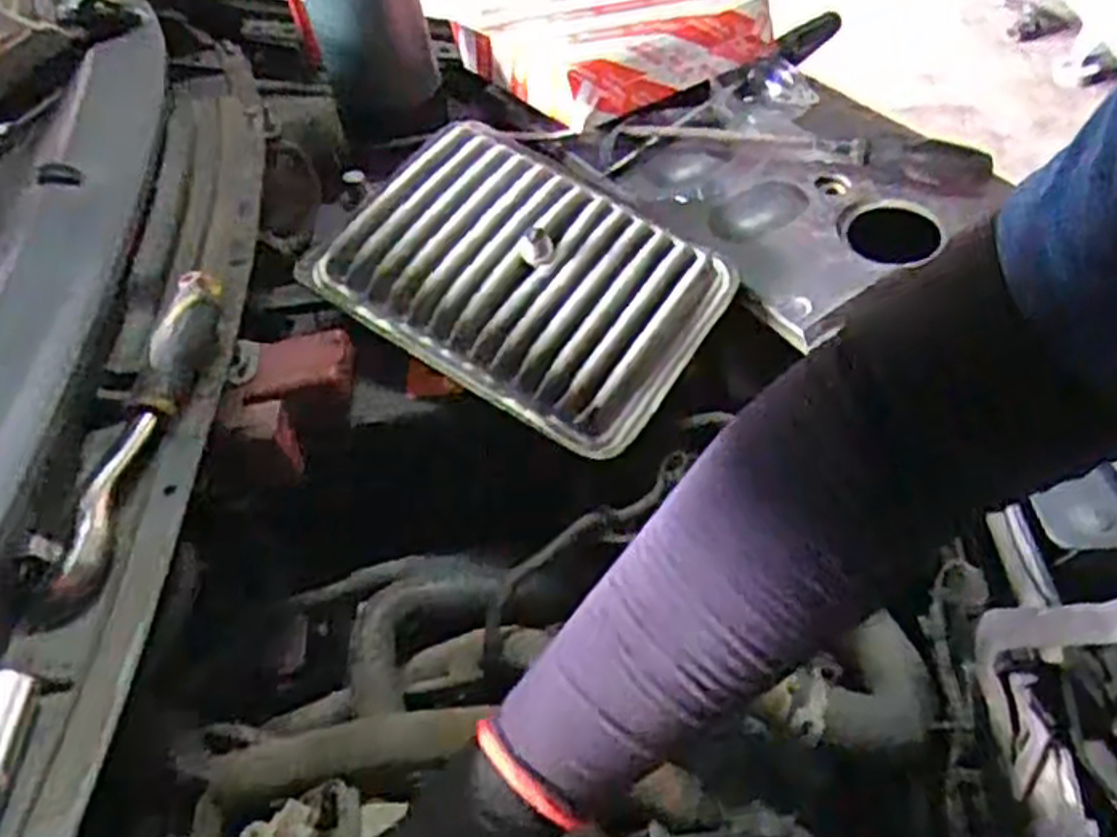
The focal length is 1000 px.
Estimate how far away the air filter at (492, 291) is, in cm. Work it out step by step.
Endpoints: (374, 192), (680, 375)
True size ≈ 22.6 cm
Size in the image = √((680 - 374)² + (375 - 192)²) = 357 px
Distance from the camera = focal length · true size / size in the image = 1000 · 22.6 / 357 = 63.3 cm
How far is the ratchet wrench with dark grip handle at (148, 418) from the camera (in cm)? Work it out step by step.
Endpoints: (210, 278), (51, 629)
True size ≈ 17.8 cm
Size in the image = √((210 - 51)² + (629 - 278)²) = 385 px
Distance from the camera = focal length · true size / size in the image = 1000 · 17.8 / 385 = 46.2 cm
